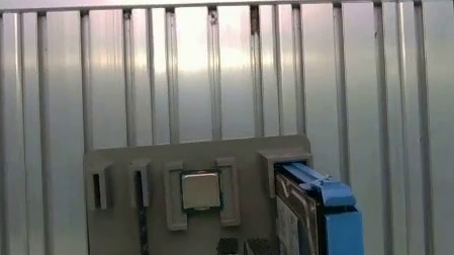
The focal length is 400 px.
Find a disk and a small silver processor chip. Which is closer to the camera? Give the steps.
Disk: pixel (312, 222), depth: about 22.8 cm
Small silver processor chip: pixel (200, 191), depth: about 35.4 cm
Compare the depths: 22.8 < 35.4
Closer to the camera: disk
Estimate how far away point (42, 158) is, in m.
0.374
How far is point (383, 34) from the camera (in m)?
0.387
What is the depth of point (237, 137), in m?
0.377
